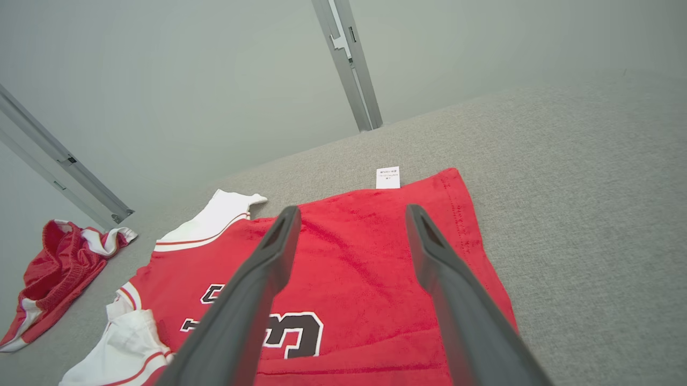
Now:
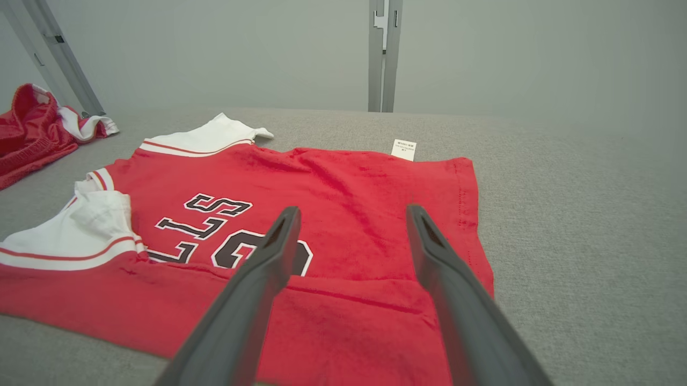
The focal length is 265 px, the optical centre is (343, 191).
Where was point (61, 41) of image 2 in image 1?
[74, 161]
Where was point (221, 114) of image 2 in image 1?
[218, 191]
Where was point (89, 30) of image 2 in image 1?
[94, 145]
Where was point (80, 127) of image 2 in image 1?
[103, 244]
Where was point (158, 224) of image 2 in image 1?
[182, 327]
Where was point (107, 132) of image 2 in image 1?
[127, 239]
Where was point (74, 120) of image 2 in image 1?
[97, 239]
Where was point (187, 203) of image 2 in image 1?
[203, 298]
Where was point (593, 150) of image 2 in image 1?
[594, 102]
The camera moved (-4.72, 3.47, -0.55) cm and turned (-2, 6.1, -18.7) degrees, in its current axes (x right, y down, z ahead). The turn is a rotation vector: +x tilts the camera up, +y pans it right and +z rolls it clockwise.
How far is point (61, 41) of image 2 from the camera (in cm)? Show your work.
Match in image 1: (74, 161)
Lens distortion: too large to triangulate
Depth by eye ≈ 78.0 cm
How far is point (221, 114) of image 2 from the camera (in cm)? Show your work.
Match in image 1: (218, 191)
Lens distortion: small
With the camera's turn undone = (218, 191) rotated by (2, -6.1, 18.7) degrees = (190, 134)
Shift in x = 190 − 221 = -31 px
Pixels from centre = 190 − 343 = -153 px
Depth = (focal length × move right − pixels from centre × move ahead) ÷ shift = (265 × (-4.72) − (-153) × (-0.55)) ÷ (-31) = (-1250.8 − 84.15) ÷ (-31) = -1334.95 ÷ (-31) = 43.1 cm
